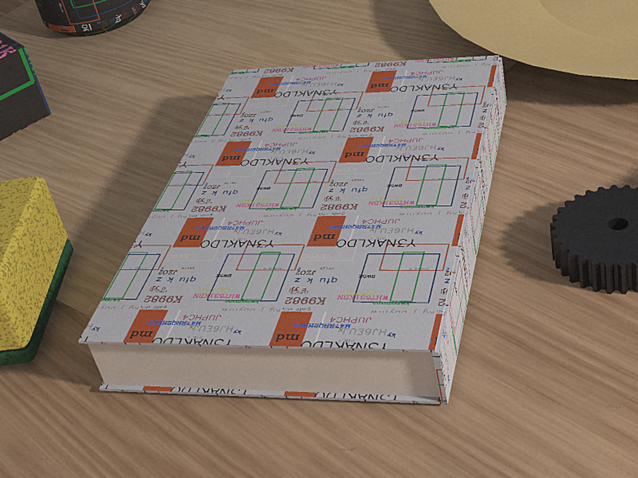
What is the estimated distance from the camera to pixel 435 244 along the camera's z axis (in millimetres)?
366

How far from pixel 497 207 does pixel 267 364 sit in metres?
0.12

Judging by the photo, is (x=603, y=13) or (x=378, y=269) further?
(x=603, y=13)

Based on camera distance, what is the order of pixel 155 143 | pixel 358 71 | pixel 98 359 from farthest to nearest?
pixel 155 143
pixel 358 71
pixel 98 359

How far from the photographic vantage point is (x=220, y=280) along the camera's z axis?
37.4 cm

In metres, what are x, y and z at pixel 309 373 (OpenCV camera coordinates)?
(-0.003, 0.042, 0.349)

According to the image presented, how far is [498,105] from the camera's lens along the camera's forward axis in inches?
17.67

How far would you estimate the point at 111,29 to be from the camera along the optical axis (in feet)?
1.99

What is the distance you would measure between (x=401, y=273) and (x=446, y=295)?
1.9 centimetres

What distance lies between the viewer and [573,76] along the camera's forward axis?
481mm

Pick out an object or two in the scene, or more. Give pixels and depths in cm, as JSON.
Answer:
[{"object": "book", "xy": [313, 238], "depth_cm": 38.2}]

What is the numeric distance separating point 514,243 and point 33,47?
0.33 metres

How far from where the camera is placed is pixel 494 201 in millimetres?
420

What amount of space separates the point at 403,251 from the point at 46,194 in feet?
0.48

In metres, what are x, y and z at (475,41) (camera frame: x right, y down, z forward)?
(0.068, -0.086, 0.481)

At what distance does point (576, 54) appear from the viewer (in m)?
0.47

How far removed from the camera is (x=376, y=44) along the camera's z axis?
53.6cm
